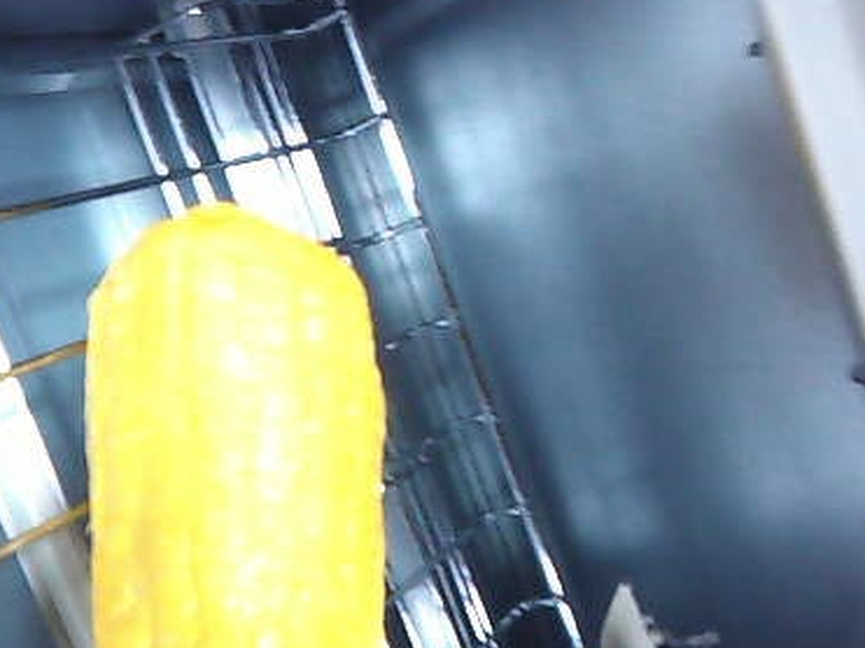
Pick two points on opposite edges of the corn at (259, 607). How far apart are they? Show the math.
True span ≈ 3.4 cm
Opposite edges: (94, 607), (383, 607)
Span in pixels = 383 − 94 = 289 px
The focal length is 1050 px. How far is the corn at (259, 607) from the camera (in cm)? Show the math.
Depth = focal length × true span ÷ span in pixels = 1050 × 3.4 ÷ 289 = 12.4 cm
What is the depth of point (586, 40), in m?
0.278
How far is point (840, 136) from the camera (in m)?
0.109
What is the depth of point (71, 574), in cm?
20.0
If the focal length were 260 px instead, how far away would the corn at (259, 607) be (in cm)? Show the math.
Depth = focal length × true span ÷ span in pixels = 260 × 3.4 ÷ 289 = 3.1 cm
